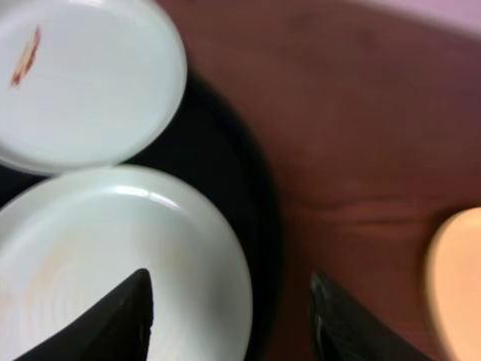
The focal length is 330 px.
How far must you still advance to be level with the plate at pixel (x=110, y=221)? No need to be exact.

13 cm.

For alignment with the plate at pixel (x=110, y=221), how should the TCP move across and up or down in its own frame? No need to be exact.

Left 9 cm, down 6 cm.

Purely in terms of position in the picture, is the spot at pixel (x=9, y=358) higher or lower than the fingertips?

Lower.

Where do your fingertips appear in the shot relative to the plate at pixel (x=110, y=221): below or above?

Below.

